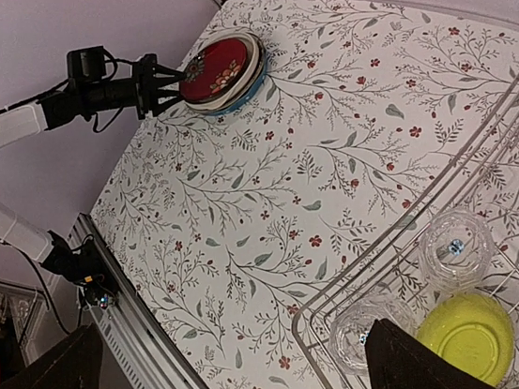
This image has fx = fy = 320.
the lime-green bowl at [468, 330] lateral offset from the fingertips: right 20.9 centimeters
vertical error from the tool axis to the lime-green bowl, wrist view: down 11.9 centimeters
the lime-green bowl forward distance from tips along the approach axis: 6.7 centimeters
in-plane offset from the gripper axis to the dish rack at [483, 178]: right 30.2 centimeters and down 3.7 centimeters
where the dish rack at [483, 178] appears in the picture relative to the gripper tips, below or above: above
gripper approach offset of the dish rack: 20.8 centimeters
